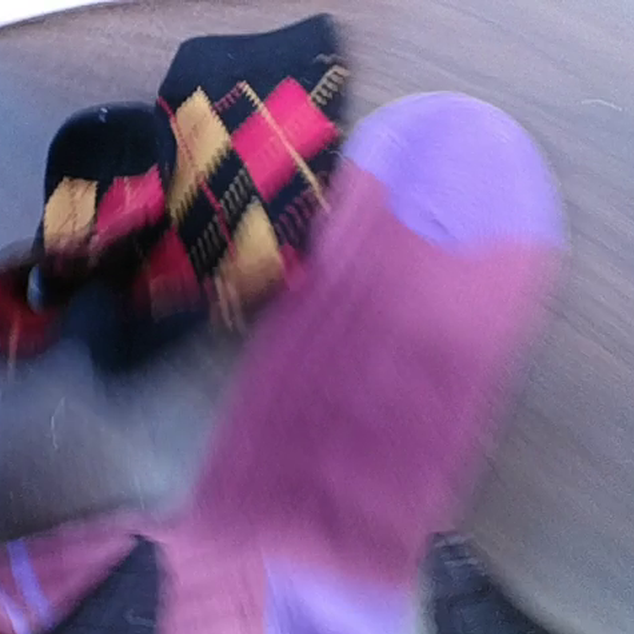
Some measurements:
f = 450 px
The black argyle sock @ column 186, row 214, relative to the gripper: left side or right side?
Left

Advance the TCP 18 cm along its approach direction: would it remain short of the black argyle sock @ column 186, row 214?
No

